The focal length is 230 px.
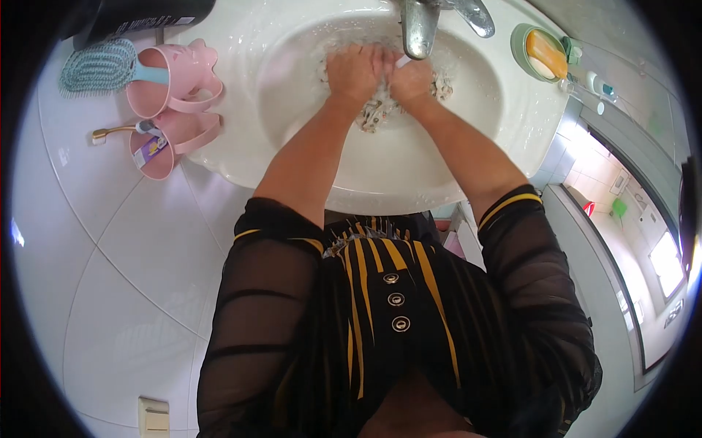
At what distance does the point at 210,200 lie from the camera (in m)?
0.46

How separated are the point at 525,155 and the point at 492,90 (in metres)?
0.17

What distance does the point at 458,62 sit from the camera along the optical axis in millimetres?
305

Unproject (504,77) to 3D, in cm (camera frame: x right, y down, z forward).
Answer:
(24.7, -22.7, 25.8)

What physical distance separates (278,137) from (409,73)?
0.784 feet

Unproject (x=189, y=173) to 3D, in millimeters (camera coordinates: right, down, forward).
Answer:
(-349, -85, 372)

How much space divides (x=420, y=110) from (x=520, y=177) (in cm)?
18.6

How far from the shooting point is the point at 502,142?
0.34m

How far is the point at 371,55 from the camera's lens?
29.2 centimetres

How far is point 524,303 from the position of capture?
145mm

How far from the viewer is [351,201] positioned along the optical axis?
40.5 centimetres

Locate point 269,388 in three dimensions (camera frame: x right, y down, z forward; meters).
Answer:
(-0.059, 0.121, 0.111)

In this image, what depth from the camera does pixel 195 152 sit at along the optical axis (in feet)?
1.03

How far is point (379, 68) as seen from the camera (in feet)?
1.00

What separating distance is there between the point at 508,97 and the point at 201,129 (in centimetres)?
50.6

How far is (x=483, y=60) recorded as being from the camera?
25.1 cm
